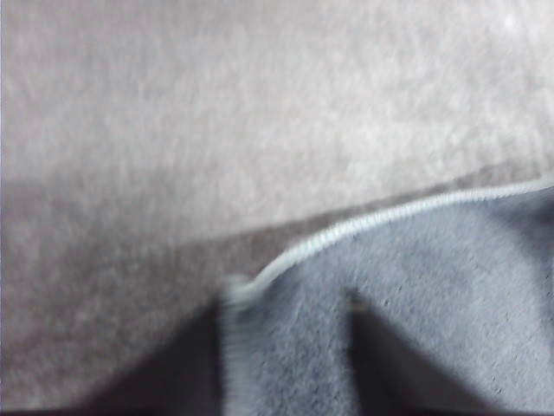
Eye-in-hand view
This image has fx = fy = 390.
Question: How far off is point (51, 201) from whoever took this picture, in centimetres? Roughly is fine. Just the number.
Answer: 10

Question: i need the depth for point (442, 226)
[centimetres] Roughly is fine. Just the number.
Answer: 20

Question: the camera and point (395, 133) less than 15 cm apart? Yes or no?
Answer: no

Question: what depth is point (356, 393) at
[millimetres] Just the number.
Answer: 106

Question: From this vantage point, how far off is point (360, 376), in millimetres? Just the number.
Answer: 94

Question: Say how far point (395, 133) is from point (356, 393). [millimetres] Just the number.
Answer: 129

